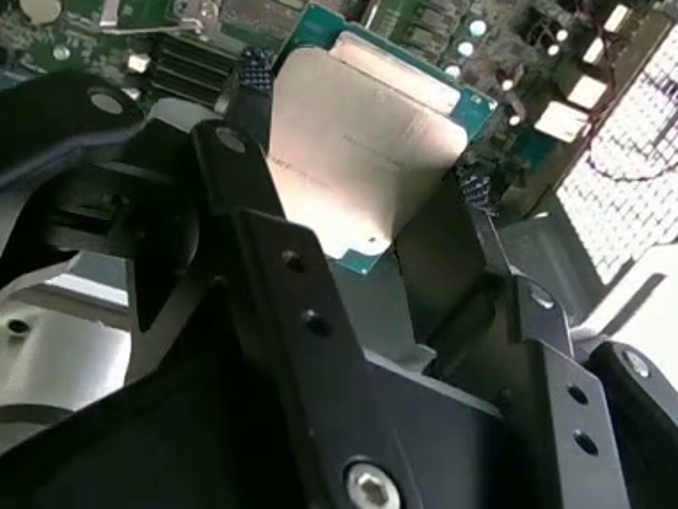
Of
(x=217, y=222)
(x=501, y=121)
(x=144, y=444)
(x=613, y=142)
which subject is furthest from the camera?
(x=501, y=121)

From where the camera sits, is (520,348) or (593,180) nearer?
(520,348)

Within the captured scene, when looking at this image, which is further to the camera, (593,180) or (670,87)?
(593,180)

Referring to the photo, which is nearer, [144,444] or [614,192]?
[144,444]

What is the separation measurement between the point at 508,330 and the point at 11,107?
0.262ft

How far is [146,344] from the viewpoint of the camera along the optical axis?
0.335 feet

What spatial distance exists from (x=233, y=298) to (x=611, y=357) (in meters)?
0.066

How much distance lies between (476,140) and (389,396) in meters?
0.325

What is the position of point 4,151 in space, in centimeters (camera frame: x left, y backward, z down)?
(4.0, -8.1, -1.2)

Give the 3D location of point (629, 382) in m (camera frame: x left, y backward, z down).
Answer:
(-0.044, -0.112, 0.019)

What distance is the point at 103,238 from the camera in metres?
0.104

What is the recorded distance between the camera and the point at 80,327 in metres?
0.444

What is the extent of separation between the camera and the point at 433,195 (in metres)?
0.155

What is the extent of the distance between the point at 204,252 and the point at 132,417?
0.102ft

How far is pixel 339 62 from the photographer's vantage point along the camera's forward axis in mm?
136

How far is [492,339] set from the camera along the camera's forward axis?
0.117m

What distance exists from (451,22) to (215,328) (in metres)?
0.300

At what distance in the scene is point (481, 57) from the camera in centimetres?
36.3

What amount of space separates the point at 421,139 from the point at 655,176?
19.4 cm

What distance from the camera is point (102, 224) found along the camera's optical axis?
0.335 ft

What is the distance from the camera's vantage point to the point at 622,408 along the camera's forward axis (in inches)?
4.38

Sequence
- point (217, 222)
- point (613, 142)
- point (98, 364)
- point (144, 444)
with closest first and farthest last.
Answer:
point (144, 444) < point (217, 222) < point (613, 142) < point (98, 364)

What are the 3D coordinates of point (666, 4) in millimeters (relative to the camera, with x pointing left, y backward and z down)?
(-150, -323, -115)
